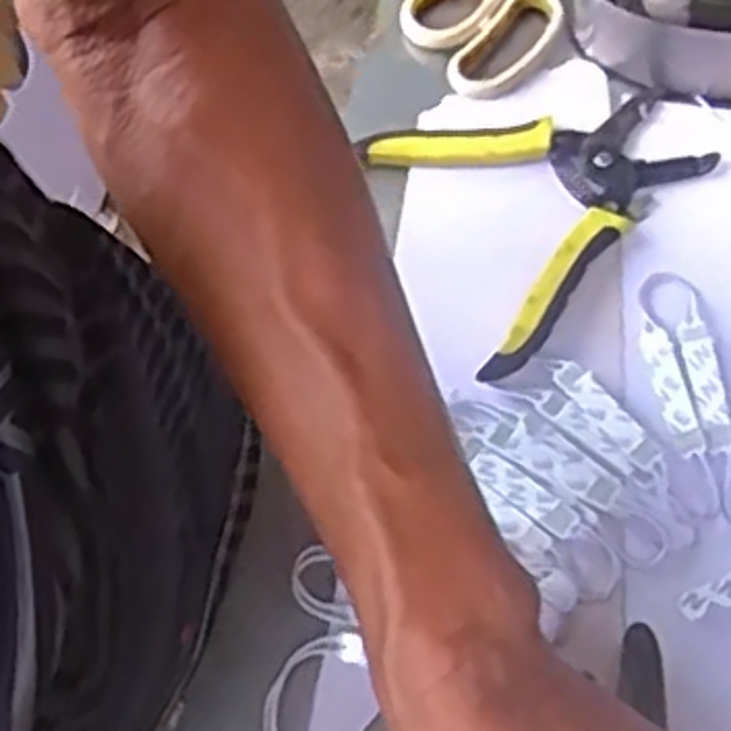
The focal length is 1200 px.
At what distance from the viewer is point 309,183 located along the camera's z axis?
350 millimetres

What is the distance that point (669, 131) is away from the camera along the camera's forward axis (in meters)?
0.57

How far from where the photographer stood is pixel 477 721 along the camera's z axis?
1.106 feet

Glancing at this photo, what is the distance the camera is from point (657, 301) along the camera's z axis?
1.740ft

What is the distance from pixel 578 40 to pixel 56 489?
400mm

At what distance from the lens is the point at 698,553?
48.6cm

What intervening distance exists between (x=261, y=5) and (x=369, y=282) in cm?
8.9

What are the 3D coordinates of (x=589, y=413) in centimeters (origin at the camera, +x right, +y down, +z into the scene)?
(9.5, 2.0, 50.4)

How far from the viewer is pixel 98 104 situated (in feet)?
1.18

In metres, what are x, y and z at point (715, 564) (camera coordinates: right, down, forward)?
(0.142, 0.080, 0.484)

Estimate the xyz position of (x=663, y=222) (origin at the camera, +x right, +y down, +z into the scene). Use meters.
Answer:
(0.139, -0.067, 0.546)

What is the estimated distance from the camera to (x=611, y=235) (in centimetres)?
54.0

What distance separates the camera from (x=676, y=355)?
513 mm

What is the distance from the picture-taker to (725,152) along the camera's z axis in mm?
564
